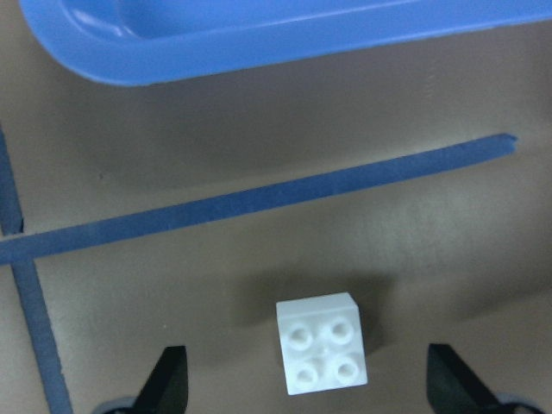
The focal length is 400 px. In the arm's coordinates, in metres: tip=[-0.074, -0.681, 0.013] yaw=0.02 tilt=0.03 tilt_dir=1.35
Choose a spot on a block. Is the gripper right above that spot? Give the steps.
Block: pixel (321, 353)
Going straight down, the gripper lands at: (309, 351)
Offset right in the image ≈ 0.004 m
Offset up in the image ≈ 0.001 m
Image right, in the arm's axes = (cos(yaw), sin(yaw)) = (cos(0.02), sin(0.02)) = (1.000, 0.020)
Image up, in the arm's axes = (-sin(yaw), cos(yaw)) = (-0.020, 1.000)
Move = offset right × image right + offset up × image up = 0.004 × (1.000, 0.020) + 0.001 × (-0.020, 1.000) = (0.004, 0.001) m
Goal = tip + move = (-0.074, -0.681) + (0.004, 0.001) = (-0.070, -0.680) m
Length of the move = √(0.004² + 0.001²) = 0.004 m
Lined up (within 0.02 m)? 0.004 < 0.02, so yes
